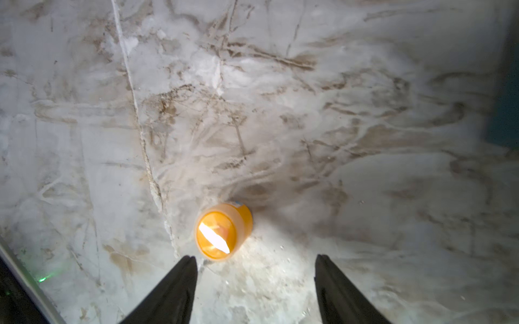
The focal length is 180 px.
* **jaw alignment to the small yellow-orange round-lidded paint jar:** left by 2 centimeters; up by 0 centimeters
